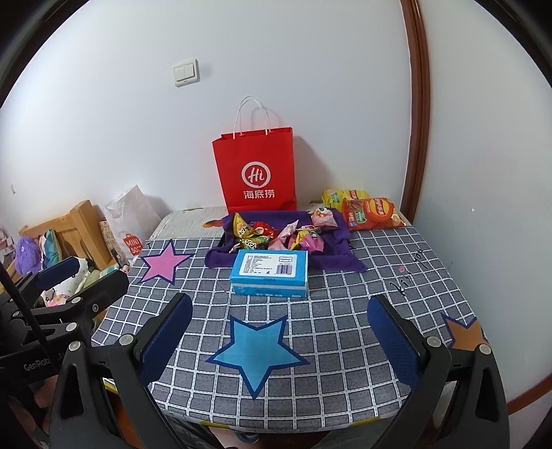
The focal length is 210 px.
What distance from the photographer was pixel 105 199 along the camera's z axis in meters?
0.738

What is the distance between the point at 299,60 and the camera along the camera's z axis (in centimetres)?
49.6

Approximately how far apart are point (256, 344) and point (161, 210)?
27.87 inches

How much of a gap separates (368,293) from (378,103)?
61.3 cm

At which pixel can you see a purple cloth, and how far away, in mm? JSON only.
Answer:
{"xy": [341, 260], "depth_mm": 468}

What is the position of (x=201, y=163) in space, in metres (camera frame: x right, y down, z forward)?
(-0.280, -0.254, 0.691)

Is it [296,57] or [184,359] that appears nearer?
[184,359]

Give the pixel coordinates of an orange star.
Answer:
[463,333]

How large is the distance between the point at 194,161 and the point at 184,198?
0.160 metres

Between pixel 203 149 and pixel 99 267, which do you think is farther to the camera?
pixel 99 267

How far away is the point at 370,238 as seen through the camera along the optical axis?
0.561 metres

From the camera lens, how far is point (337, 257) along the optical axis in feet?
1.533

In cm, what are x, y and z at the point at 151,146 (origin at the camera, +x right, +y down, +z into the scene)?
(-47.9, -32.7, 63.5)

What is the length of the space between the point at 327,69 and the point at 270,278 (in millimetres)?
639

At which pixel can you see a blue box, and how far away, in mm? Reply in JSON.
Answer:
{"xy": [270, 272], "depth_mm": 414}

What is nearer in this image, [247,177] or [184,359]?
[184,359]

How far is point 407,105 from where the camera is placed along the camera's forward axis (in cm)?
55.9

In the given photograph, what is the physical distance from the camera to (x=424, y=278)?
1.376 feet

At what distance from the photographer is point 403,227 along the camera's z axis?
593mm

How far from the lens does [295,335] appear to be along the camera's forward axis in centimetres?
35.3

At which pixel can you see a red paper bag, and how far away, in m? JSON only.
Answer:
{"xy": [255, 169], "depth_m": 0.587}
